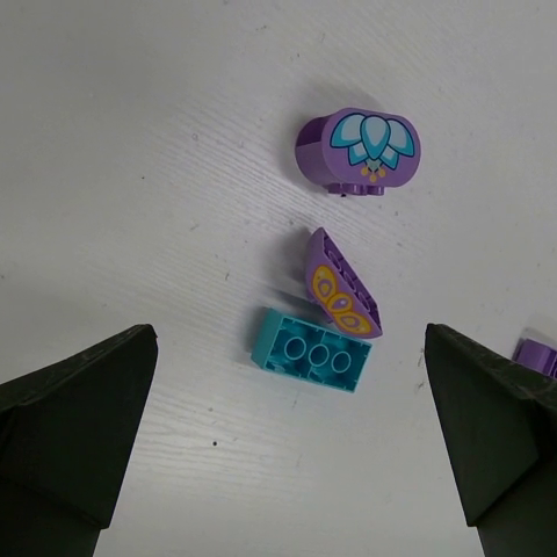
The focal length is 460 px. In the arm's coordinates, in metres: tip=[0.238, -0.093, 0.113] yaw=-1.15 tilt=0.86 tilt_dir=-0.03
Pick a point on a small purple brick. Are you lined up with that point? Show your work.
Small purple brick: at (532, 354)
Spot straight below the gripper: (205, 292)
Offset right in the image ≈ 0.253 m
Offset up in the image ≈ -0.068 m
Image right, in the arm's axes = (cos(yaw), sin(yaw)) = (cos(-1.15), sin(-1.15)) = (0.408, -0.913)
Image up, in the arm's axes = (-sin(yaw), cos(yaw)) = (0.913, 0.408)
Move = offset right × image right + offset up × image up = 0.253 × (0.408, -0.913) + (-0.068) × (0.913, 0.408) = (0.041, -0.259) m
New position = tip + move = (0.238, -0.093) + (0.041, -0.259) = (0.279, -0.352) m
Length of the move = √(0.041² + (-0.259)²) = 0.262 m
Lined up (within 0.02 m)? 0.262 ≥ 0.02, so no
